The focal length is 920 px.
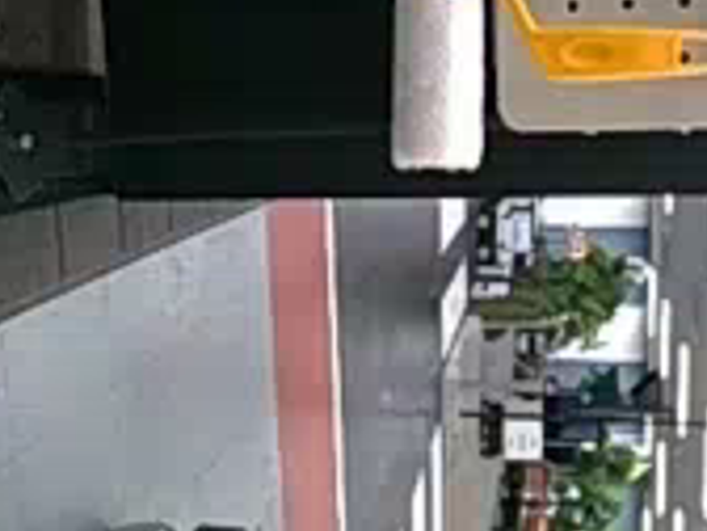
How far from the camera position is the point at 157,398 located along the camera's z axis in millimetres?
2400

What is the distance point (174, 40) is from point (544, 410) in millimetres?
6491

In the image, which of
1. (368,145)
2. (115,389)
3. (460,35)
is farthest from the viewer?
(115,389)

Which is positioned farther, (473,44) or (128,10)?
(128,10)

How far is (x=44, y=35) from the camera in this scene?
529mm

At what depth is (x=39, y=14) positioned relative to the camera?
0.526 metres

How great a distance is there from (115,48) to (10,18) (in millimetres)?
88

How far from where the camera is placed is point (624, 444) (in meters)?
6.578

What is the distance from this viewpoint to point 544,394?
6.714 m

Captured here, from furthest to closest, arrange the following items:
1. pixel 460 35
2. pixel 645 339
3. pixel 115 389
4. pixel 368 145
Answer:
pixel 645 339
pixel 115 389
pixel 368 145
pixel 460 35

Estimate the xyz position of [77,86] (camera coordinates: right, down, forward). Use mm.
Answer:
(-164, -108, 555)

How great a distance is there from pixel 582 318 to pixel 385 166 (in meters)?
6.182

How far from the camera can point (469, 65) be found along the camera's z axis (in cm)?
39.0

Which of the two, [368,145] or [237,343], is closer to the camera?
[368,145]

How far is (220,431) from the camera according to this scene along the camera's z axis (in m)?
2.807

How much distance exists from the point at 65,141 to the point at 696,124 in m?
0.350

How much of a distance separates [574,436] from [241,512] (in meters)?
4.240

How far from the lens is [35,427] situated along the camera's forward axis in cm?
187.7

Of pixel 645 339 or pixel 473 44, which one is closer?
pixel 473 44

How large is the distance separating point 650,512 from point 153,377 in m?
5.231

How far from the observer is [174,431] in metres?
2.499

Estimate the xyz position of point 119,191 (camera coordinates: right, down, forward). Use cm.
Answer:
(-15.1, -4.8, 60.3)

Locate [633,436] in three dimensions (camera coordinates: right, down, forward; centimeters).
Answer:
(204.0, 123.8, 655.8)
